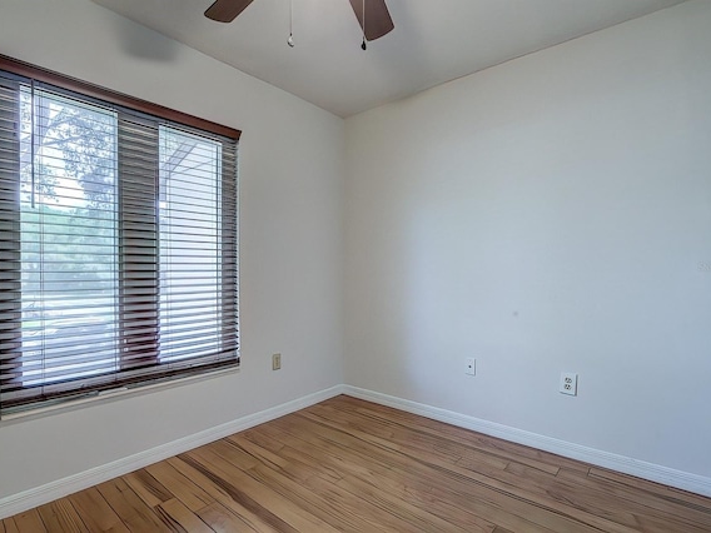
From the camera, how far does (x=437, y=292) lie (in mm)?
2663

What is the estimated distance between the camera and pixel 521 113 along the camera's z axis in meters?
2.30

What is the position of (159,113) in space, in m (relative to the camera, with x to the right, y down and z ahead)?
(-1.10, -0.86, 2.01)

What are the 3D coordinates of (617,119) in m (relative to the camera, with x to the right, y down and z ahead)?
(1.41, -0.79, 2.01)

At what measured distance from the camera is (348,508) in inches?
65.6

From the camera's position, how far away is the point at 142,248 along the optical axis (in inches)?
77.9

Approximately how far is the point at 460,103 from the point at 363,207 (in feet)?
3.46

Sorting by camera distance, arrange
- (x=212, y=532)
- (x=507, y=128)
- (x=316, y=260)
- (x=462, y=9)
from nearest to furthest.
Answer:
(x=212, y=532) < (x=462, y=9) < (x=507, y=128) < (x=316, y=260)

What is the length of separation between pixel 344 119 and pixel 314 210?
0.92m

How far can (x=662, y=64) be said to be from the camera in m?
1.90

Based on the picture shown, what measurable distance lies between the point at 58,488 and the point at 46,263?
105 cm

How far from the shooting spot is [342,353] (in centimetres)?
321

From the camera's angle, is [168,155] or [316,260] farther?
[316,260]

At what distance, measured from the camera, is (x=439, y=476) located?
1.93 m

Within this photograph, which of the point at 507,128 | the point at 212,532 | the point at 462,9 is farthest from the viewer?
the point at 507,128

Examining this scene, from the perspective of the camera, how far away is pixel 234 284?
2.42 meters

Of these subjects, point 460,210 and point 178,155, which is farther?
point 460,210

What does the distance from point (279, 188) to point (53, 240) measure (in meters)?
1.40

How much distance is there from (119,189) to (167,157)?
0.34 meters

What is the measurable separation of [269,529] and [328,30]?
8.11 feet

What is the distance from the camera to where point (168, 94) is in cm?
205

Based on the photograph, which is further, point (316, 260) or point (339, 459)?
point (316, 260)

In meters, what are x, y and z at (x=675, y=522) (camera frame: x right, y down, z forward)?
(1.38, 1.10, 1.62)
